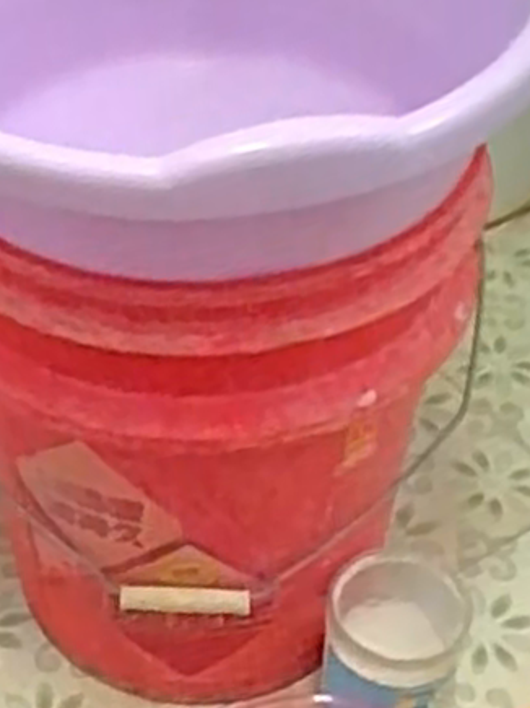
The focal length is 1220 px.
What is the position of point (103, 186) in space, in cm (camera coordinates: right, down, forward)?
(-6.2, -6.4, 47.1)

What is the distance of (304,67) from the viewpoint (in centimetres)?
80.9

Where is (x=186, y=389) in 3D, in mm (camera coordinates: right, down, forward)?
(-38, 17, 589)

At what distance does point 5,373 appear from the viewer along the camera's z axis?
0.619 metres

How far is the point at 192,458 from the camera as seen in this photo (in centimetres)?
61.3

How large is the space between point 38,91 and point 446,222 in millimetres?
298

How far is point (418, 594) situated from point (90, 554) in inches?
8.46

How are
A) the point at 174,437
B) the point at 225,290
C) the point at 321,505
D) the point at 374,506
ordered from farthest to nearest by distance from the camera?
the point at 374,506
the point at 321,505
the point at 174,437
the point at 225,290

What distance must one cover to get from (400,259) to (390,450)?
164mm

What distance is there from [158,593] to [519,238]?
626 mm

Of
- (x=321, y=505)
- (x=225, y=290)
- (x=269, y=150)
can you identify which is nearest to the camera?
(x=269, y=150)

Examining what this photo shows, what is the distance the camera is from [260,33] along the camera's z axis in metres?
0.795

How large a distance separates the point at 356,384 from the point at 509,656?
0.326 metres

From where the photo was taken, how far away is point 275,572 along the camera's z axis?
2.327 ft

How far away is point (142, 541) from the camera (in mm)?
687

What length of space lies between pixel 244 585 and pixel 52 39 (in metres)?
0.346

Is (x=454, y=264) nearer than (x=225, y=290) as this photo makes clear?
No

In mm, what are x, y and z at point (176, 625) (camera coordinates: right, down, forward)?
(-55, 168, 749)

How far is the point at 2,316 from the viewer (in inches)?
23.56

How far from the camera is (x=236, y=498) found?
64.9cm

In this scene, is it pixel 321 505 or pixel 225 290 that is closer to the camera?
pixel 225 290

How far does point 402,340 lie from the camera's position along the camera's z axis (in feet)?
2.075
